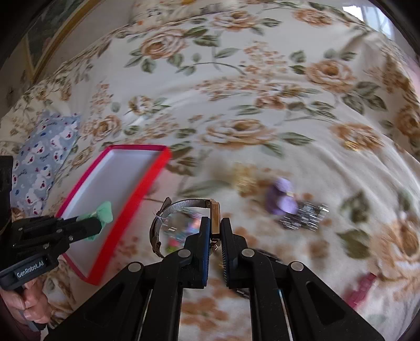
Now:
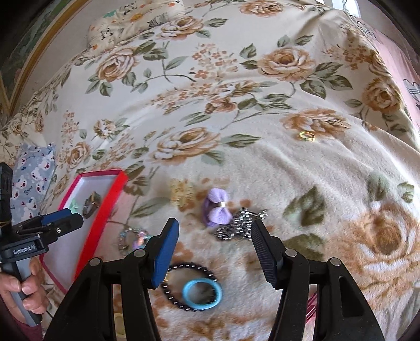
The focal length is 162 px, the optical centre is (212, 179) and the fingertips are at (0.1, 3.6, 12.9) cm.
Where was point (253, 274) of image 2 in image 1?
[316, 262]
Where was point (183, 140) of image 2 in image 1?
[237, 128]
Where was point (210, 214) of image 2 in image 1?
[277, 201]
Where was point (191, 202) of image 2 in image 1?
[253, 189]
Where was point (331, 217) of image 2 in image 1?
[372, 218]
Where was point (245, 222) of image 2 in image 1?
[309, 213]
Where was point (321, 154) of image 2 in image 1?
[364, 165]
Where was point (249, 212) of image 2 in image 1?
[310, 204]
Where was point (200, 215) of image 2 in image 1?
[265, 202]
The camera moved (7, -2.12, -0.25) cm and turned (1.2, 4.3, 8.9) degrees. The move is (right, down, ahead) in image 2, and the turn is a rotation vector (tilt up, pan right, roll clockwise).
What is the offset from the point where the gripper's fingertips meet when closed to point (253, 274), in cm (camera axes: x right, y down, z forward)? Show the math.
Match in image 1: (316, 262)
Lens distortion: too large to triangulate
Depth by eye ≈ 13.3 cm
Right of the camera ≈ 3.9 cm
Down from the camera ≈ 9.2 cm
From the fingertips = (right, down, depth) − fingertips = (3.9, 9.2, 13.3) − (0.1, 3.6, 12.9) = (3.8, 5.6, 0.4) cm
Would the fingertips close on that exact spot? no
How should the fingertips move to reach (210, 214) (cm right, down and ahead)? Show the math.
Match in image 1: (277, 201)
Lens distortion: too large to triangulate
Depth by eye ≈ 18.2 cm
Right of the camera = (x − centre x) × depth / focal length = (210 − 212) × 18.2 / 162 = -0.2 cm
Down from the camera = (y − centre y) × depth / focal length = (214 − 179) × 18.2 / 162 = 3.9 cm
From the fingertips = (right, down, depth) − fingertips = (-0.2, 3.9, 18.2) − (0.1, 3.6, 12.9) = (-0.3, 0.3, 5.3) cm
Would the fingertips close on that exact spot? no
